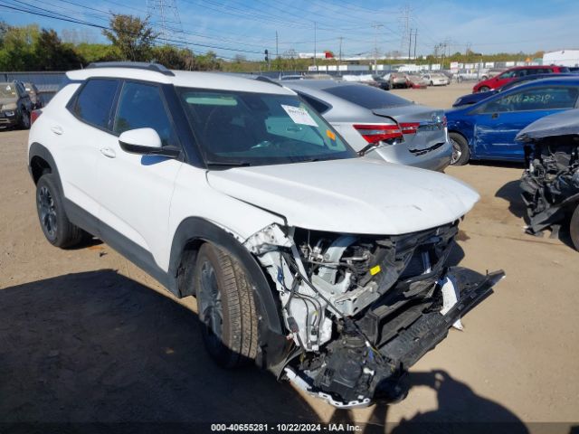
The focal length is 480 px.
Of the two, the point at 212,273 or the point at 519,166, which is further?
the point at 519,166

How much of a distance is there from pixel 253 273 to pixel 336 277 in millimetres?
462

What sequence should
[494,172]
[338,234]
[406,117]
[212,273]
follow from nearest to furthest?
[338,234]
[212,273]
[406,117]
[494,172]

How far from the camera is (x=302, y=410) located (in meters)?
2.85

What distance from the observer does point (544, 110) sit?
8.26 meters

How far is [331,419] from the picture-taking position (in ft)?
9.12

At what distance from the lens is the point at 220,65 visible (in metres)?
53.7

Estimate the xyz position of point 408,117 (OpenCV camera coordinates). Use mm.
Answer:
(1557, -1297, 6219)

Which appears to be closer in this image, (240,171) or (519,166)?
(240,171)

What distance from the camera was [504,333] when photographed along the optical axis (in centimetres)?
367

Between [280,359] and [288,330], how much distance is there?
0.18 meters

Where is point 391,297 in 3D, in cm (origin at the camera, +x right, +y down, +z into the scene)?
(60, 47, 281)

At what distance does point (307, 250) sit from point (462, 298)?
3.91ft

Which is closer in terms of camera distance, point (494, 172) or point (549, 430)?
point (549, 430)

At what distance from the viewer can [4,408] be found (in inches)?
110

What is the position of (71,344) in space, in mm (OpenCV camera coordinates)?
(-1586, 926, 3463)

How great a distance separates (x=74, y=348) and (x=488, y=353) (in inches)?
117

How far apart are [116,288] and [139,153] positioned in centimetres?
173

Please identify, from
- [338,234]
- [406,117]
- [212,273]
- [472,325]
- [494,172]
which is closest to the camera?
[338,234]

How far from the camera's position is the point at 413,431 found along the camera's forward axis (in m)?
2.70

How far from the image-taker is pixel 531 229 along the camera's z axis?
579cm

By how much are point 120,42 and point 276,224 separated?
1694 inches

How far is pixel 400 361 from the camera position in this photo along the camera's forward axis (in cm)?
258
